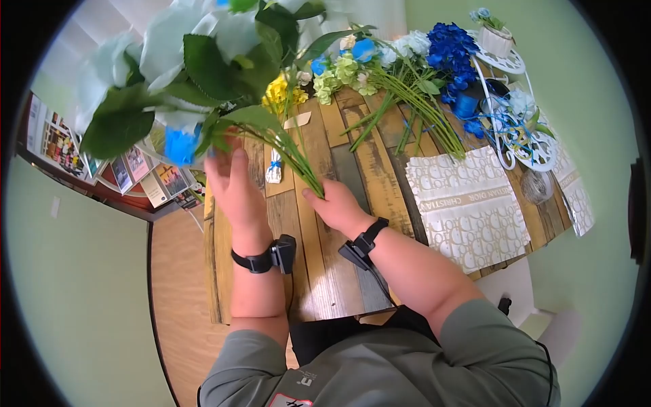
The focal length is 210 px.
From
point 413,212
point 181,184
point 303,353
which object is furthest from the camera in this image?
point 181,184

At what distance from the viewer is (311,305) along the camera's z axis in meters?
0.433

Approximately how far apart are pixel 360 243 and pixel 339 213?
0.066 meters

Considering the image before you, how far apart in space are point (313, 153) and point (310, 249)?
253 millimetres

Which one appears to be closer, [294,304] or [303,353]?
[294,304]

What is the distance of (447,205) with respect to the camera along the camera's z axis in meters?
0.407

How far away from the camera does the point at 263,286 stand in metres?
0.337

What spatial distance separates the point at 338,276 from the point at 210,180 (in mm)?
319

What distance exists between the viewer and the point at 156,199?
0.955m

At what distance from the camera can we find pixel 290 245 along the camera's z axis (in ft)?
1.076

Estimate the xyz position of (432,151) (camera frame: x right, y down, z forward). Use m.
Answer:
(0.264, -0.147, 0.456)

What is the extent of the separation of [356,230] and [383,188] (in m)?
0.151

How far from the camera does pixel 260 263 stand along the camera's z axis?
1.044ft

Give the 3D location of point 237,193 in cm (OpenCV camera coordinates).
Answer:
(-11.7, -2.3, 25.7)

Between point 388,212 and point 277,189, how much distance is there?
28.7 centimetres

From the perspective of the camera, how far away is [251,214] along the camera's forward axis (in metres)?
0.279

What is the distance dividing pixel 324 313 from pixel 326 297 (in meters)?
0.037

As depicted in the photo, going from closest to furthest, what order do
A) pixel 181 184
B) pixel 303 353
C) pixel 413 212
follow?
pixel 413 212 → pixel 303 353 → pixel 181 184

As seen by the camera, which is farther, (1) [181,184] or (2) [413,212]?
(1) [181,184]

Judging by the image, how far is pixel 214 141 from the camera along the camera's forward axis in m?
0.222

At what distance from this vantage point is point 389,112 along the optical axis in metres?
0.527

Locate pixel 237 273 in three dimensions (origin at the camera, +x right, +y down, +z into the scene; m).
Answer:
(-0.154, 0.108, 0.326)
